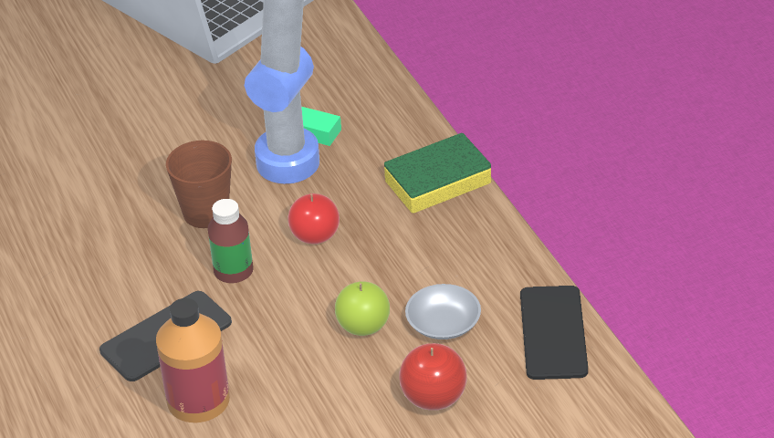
camera-to-sponge at column 437, row 172 distance: 2.4 metres
the sponge at column 437, row 172 to the cup at column 200, row 179 straight line: 0.3 metres
distance from pixel column 194, row 160 to pixel column 170, row 394: 0.4 metres
depth reading for the cup at column 200, row 179: 2.4 metres
range to pixel column 162, row 372: 2.2 metres
farther object (pixel column 220, row 92 | the bottle at column 193, row 364): pixel column 220, row 92
